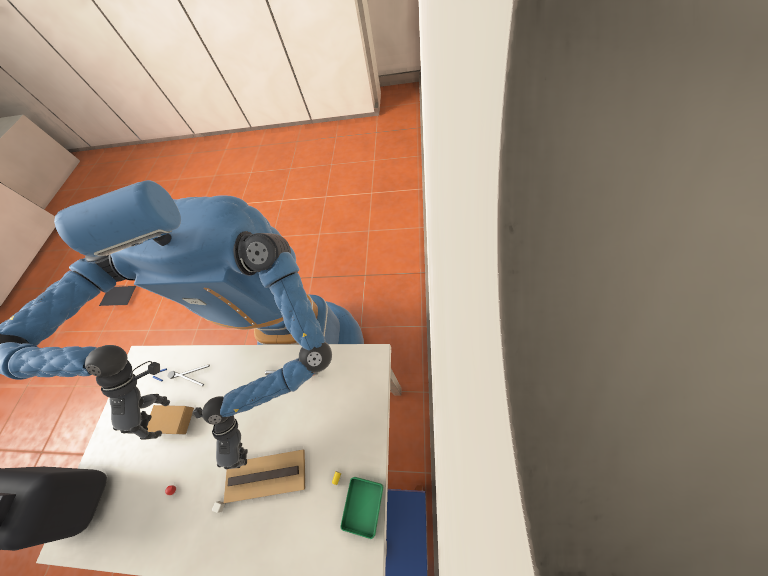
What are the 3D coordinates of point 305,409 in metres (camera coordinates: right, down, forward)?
(-0.272, 0.421, 1.040)

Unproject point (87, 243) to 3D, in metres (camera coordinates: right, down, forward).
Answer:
(-0.636, -0.095, 0.644)

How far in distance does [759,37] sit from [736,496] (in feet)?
0.401

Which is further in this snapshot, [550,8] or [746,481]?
[550,8]

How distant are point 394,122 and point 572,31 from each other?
10.306ft

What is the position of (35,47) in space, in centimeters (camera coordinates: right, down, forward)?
(-299.3, -206.6, 257.7)

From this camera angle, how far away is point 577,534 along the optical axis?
0.596 ft

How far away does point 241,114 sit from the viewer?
119.62 inches

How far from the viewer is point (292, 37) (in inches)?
96.23

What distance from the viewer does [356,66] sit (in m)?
2.614

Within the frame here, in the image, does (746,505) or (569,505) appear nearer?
(746,505)

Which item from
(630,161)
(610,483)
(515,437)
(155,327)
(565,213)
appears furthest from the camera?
(155,327)

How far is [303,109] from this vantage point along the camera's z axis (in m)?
2.969

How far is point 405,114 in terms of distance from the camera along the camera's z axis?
2973 mm

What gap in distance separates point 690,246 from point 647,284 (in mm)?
23

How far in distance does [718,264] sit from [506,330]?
0.253m

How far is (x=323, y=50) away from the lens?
2.517 metres

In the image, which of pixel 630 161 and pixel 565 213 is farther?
pixel 565 213

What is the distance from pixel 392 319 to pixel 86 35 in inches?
135.80

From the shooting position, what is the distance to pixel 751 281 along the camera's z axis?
7.9cm

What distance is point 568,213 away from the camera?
0.179m

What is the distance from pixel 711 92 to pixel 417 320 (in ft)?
6.158

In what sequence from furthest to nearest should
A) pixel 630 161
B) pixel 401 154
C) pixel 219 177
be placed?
pixel 219 177, pixel 401 154, pixel 630 161
